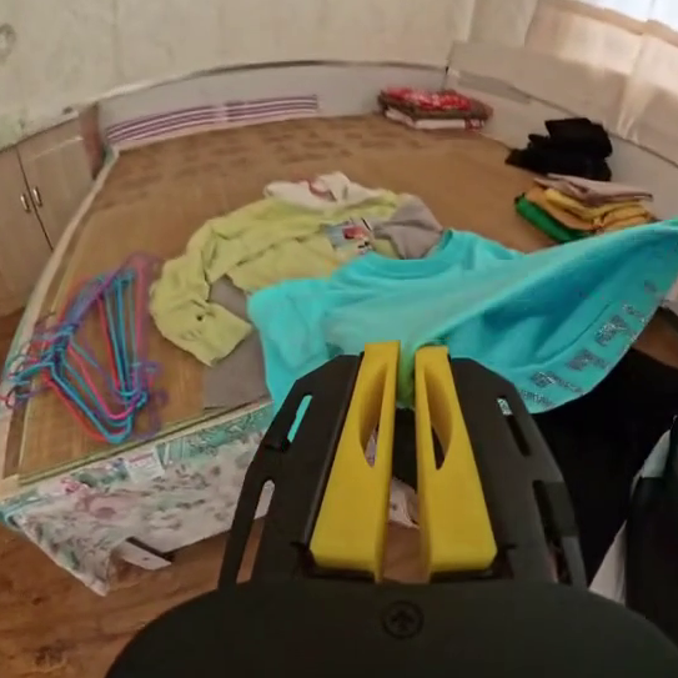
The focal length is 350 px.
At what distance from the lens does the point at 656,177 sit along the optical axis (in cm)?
110.8

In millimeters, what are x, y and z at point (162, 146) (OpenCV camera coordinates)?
(-1037, -1067, 1720)

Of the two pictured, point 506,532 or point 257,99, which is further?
point 257,99

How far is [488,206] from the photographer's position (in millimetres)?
1035

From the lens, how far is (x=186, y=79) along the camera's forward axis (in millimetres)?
1683

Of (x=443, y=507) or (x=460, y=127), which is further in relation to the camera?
(x=460, y=127)

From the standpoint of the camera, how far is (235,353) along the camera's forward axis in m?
0.593

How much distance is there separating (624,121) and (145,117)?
104.53 inches

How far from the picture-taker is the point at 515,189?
1.177 m

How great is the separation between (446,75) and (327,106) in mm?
952

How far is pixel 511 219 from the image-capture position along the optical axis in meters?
0.969

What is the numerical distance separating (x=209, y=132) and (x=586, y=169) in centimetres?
206.0

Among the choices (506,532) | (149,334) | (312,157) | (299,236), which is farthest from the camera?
(312,157)

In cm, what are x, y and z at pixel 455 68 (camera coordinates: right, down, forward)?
(74.7, -200.0, 202.1)

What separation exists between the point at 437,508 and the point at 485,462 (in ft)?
0.055

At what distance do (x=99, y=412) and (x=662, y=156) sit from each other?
221.7cm

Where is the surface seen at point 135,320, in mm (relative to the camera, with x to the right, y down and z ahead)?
(-411, -39, 652)

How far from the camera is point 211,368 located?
0.572 m

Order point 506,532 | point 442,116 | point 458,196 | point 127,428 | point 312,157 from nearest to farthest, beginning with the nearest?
point 506,532, point 127,428, point 458,196, point 312,157, point 442,116

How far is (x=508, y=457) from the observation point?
0.241 ft

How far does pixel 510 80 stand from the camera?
1.685 m
